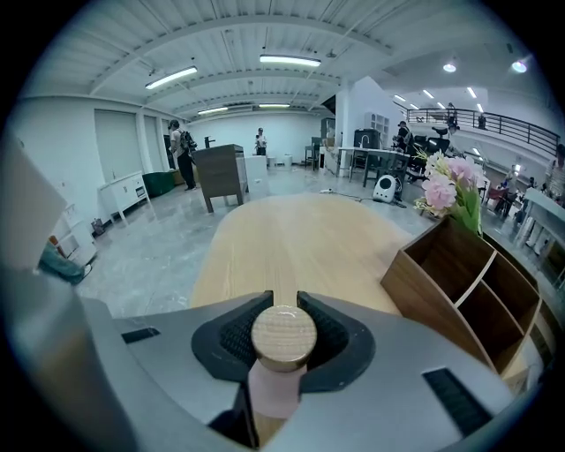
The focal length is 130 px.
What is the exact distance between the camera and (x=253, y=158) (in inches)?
107.31

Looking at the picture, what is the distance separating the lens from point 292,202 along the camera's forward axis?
0.484 meters

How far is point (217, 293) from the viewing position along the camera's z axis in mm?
181

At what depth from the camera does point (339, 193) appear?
206.8cm

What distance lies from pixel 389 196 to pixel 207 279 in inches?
89.06

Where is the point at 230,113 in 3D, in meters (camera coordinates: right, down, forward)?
(-2.193, -4.557, 4.179)

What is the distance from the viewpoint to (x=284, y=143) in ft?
16.432

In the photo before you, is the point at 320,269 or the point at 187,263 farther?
the point at 187,263

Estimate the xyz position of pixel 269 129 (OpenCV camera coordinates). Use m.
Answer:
(-0.640, -3.947, 4.676)

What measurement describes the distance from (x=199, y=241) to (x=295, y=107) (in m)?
6.233

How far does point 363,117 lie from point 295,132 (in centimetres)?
274.1

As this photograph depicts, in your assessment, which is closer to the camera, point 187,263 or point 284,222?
point 284,222

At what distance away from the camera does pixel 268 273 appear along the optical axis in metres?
0.217

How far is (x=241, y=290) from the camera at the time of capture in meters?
0.188

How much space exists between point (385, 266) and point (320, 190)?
219.5 cm

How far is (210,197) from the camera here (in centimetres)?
147.0

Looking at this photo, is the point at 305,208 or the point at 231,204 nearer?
the point at 305,208
